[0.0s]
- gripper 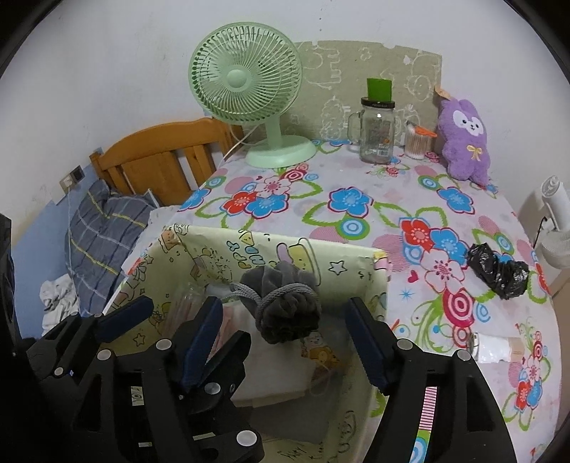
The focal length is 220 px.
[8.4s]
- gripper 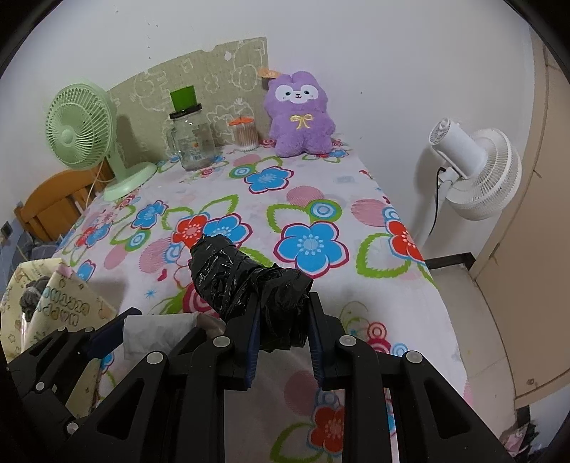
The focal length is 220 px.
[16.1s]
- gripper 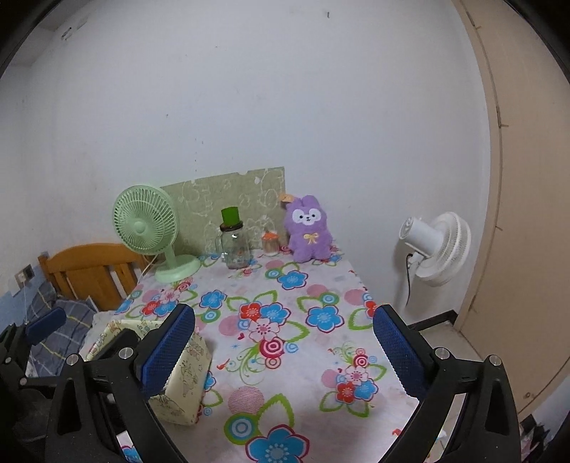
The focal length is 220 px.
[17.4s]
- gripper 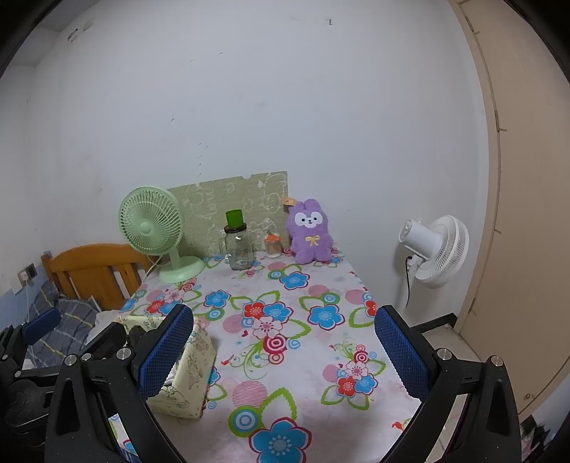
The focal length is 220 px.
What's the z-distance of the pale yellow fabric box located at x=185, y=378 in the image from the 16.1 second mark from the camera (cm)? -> 24.6
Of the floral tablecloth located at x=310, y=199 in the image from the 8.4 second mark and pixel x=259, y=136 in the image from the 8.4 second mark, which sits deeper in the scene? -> pixel x=259, y=136 in the image from the 8.4 second mark
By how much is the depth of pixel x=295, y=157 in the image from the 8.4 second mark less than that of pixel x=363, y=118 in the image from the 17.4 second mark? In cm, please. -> 24.7
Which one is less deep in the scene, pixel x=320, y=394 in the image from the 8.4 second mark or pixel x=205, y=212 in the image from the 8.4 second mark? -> pixel x=320, y=394 in the image from the 8.4 second mark
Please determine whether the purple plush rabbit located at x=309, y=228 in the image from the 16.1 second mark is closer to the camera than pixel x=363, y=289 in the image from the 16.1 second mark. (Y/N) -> N
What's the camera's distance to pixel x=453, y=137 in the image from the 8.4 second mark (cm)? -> 35.4
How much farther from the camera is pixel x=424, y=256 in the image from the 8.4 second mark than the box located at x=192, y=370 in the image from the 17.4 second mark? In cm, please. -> 68.3
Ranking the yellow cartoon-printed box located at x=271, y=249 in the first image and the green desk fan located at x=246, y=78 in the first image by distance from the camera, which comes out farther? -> green desk fan
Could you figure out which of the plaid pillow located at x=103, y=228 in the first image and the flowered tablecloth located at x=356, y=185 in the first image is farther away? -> plaid pillow
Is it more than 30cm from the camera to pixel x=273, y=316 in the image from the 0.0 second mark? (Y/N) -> N
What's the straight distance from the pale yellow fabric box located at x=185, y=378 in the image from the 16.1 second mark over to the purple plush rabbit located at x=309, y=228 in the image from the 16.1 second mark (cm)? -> 53.3
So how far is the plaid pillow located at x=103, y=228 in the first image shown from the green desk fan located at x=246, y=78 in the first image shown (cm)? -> 84.6
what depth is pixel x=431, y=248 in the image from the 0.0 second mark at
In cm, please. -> 25.1
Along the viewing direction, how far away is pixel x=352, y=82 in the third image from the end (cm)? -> 42.5
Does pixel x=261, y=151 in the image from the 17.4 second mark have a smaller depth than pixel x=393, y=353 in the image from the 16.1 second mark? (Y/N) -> N
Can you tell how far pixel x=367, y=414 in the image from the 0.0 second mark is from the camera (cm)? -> 7.4
